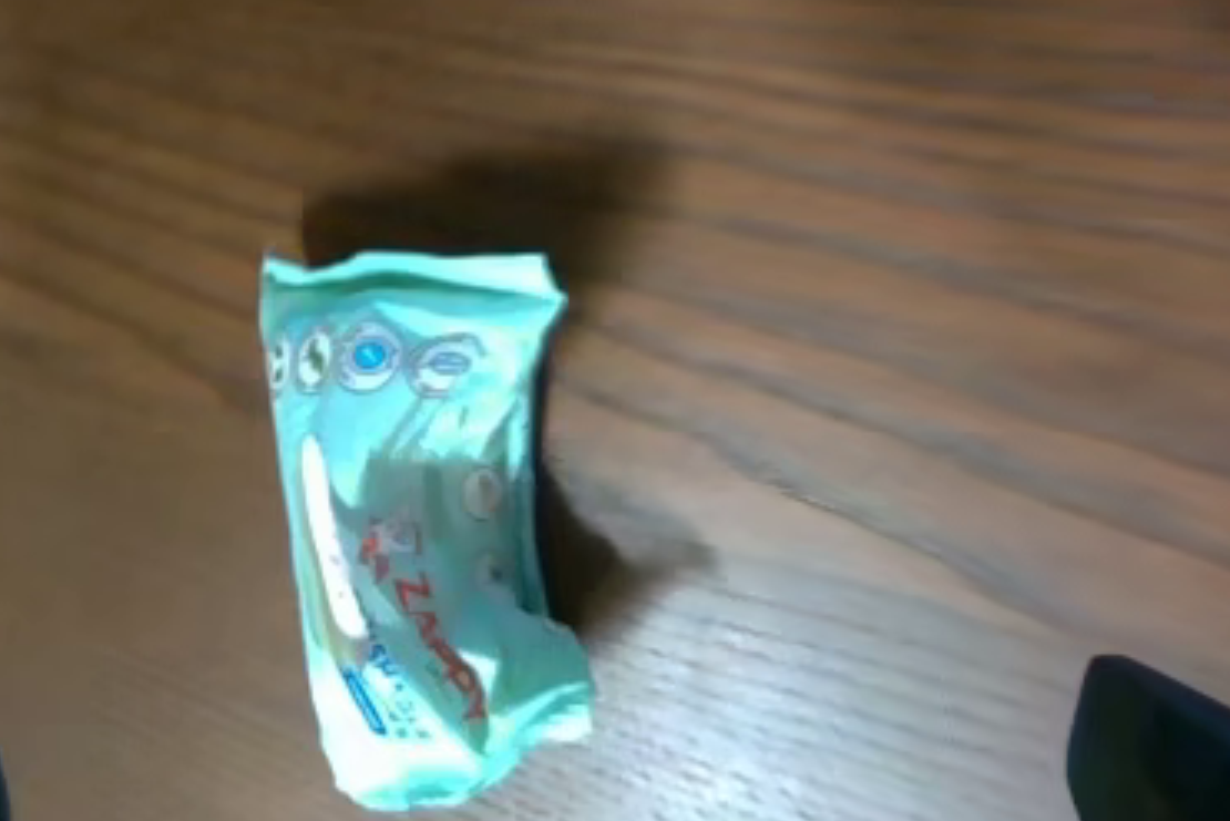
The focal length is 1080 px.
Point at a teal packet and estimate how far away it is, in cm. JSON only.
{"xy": [453, 686], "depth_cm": 19.8}
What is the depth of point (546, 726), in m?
0.193
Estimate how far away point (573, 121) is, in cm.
21.7
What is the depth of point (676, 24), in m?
0.205
